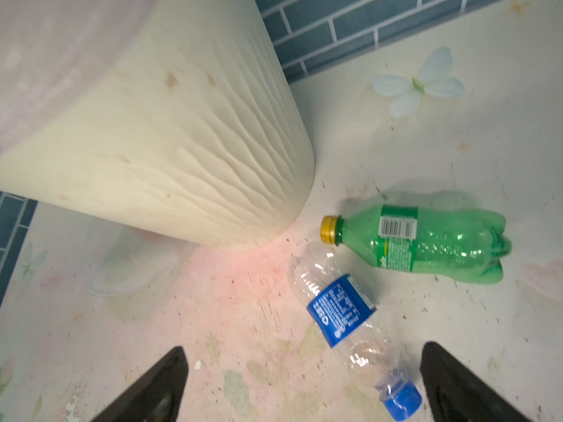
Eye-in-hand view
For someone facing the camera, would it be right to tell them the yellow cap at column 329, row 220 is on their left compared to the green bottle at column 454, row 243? no
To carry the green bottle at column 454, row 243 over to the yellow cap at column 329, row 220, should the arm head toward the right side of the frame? no
